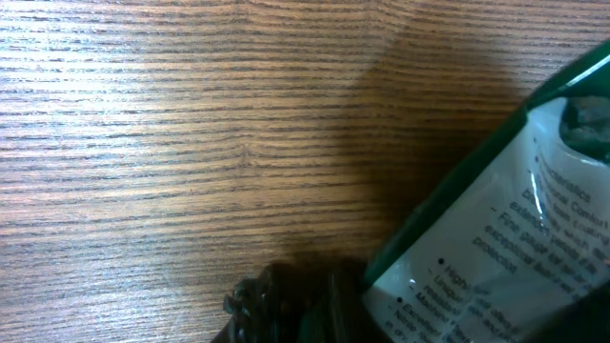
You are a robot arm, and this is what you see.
Find the distance between the spot at pixel (38, 90) and the camera. (in millimetres) Return JSON.
Answer: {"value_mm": 79}
Work out how far the spot at pixel (161, 226) is from the camera's viewpoint. (in millimetres) Return JSON.
Answer: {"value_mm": 91}
What's the depth of the spot at pixel (407, 28) in this frame in millimetres? Return JSON.
Answer: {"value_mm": 92}
What's the camera depth reading for the spot at pixel (192, 314) in millimetres? Return JSON.
Answer: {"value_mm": 98}
distance camera the spot at pixel (353, 227)
(in millimetres) Return JSON.
Answer: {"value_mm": 101}
The spot at pixel (328, 30): more than 60 millimetres from the lens or not? Return JSON.
Answer: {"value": true}
What's the camera's distance to the spot at pixel (243, 39) in millimetres? Return JSON.
Answer: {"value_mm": 85}
